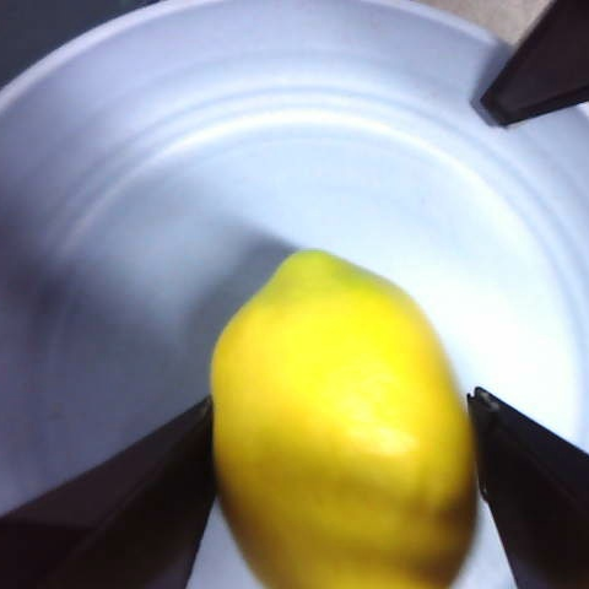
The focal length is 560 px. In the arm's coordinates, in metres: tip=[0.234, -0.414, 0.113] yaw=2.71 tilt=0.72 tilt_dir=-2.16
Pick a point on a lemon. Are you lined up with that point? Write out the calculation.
Lemon: pixel (341, 423)
Spot straight below the gripper: (350, 407)
Gap right in the picture ≈ -0.005 m
Gap up in the picture ≈ -0.008 m
Picture right, in the arm's axes = (cos(yaw), sin(yaw)) = (cos(2.71), sin(2.71)) = (-0.908, 0.418)
Picture up, in the arm's axes = (-sin(yaw), cos(yaw)) = (-0.418, -0.908)
Move = gap right × picture right + gap up × picture up = -0.005 × (-0.908, 0.418) + (-0.008) × (-0.418, -0.908) = (0.008, 0.005) m
New position = tip + move = (0.234, -0.414) + (0.008, 0.005) = (0.242, -0.409) m
Length of the move = √(0.008² + 0.005²) = 0.009 m
Lined up (within 0.02 m)? 0.009 < 0.02, so yes
